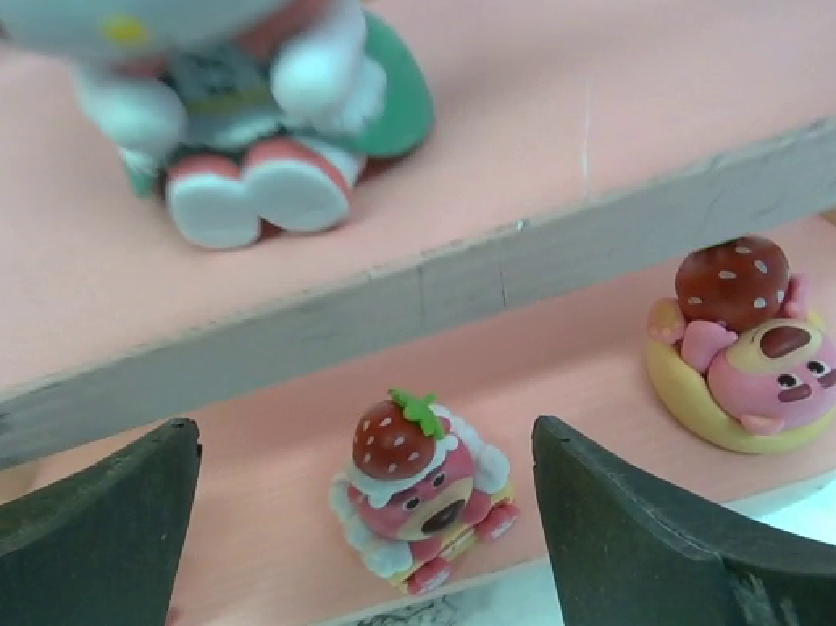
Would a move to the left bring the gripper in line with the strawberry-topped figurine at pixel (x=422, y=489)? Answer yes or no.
no
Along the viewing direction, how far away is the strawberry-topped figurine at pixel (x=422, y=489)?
6.7 inches
